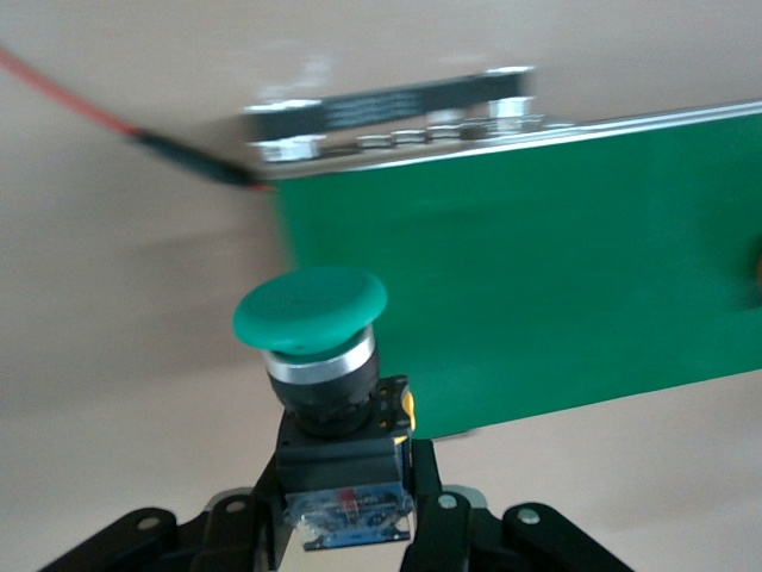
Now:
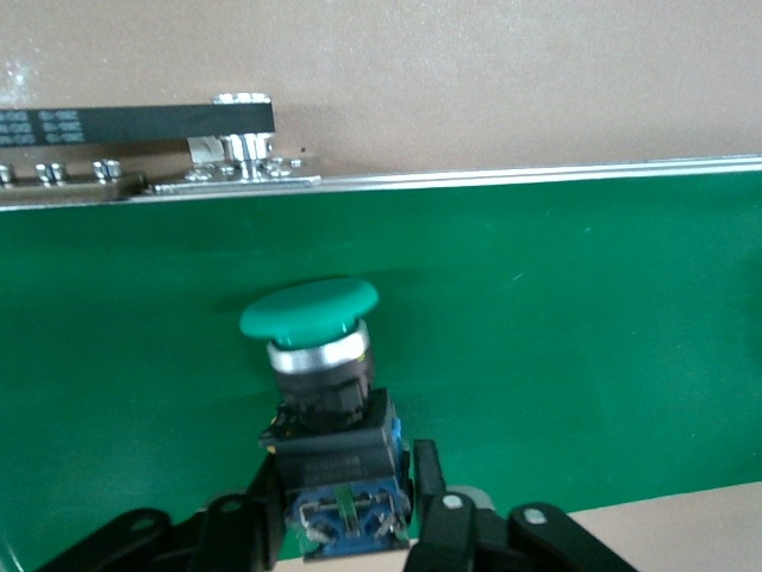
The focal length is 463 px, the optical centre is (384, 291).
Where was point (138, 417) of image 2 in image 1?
[448, 313]
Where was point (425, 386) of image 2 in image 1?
[644, 280]
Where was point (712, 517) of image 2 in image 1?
out of view
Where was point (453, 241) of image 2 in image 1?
[680, 167]
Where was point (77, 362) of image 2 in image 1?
[416, 274]
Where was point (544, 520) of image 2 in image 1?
on the gripper
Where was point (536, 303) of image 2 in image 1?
[731, 210]
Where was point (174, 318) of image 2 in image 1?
[485, 237]
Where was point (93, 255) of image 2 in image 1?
[442, 194]
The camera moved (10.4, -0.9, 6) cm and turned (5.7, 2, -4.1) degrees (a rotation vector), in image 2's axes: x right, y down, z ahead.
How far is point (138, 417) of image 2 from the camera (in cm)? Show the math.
Same point in image 1: (448, 313)
Lens distortion: small
Without the rotation = (448, 313) rotated by (-5.7, -2, 4.1) degrees = (429, 363)
Parallax in x = 429 - 138 = 291 px
Pixels from centre = 429 - 384 = 45 px
Depth = (focal length * move right - pixels from centre * move ahead) / parallax = (463 * 10.4 - 45 * 6) / 291 = (4815.2 - 270) / 291 = 4545.2 / 291 = 15.6 cm
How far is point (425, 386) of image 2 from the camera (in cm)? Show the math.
Same point in image 1: (644, 280)
Lens distortion: small
Without the rotation = (644, 280) rotated by (-5.7, -2, 4.1) degrees = (623, 344)
Parallax in x = 623 - 425 = 198 px
Pixels from centre = 623 - 384 = 239 px
Depth = (focal length * move right - pixels from centre * move ahead) / parallax = (463 * 10.4 - 239 * 6) / 198 = (4815.2 - 1434) / 198 = 3381.2 / 198 = 17.1 cm
